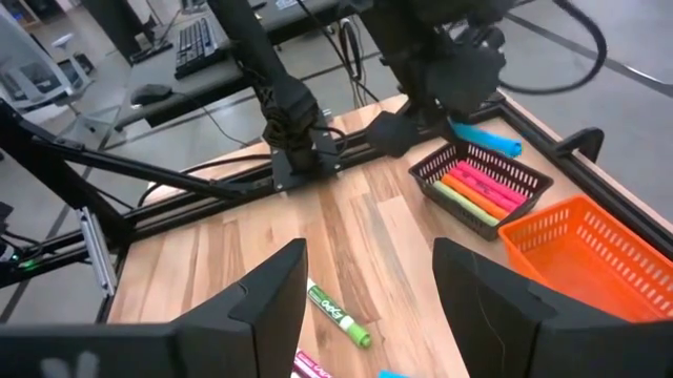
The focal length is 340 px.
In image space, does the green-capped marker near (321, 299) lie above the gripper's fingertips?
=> No.
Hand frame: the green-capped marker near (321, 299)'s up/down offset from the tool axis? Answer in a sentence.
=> Moving 0.227 m down aligns it.
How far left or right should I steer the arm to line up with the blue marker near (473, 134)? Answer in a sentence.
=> I'd say 0.147 m to the right.
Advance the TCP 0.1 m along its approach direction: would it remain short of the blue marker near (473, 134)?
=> yes
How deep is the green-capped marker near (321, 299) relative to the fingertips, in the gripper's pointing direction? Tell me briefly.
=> 0.262 m in the pointing direction.
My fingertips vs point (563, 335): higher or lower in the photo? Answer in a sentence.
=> The fingertips are higher in the photo.
